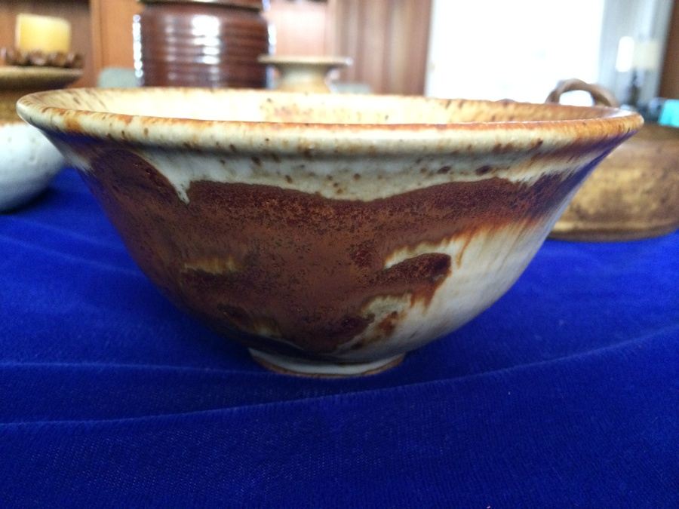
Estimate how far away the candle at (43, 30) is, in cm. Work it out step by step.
Edge pixels: (14, 33), (71, 33)
Actual size ≈ 6.8 cm
Size in pixels = 71 - 14 = 57 px
Focal length ≈ 590 px
Depth = focal length * actual size / size in pixels = 590 * 6.8 / 57 = 70.4 cm
